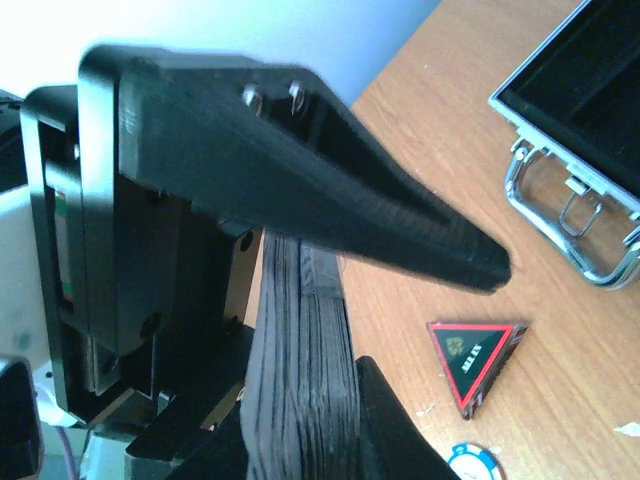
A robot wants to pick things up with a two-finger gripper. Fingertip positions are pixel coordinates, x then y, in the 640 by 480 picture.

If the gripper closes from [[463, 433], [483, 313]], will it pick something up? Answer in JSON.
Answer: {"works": true}

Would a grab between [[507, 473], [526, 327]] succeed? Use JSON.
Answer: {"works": false, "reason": "slips"}

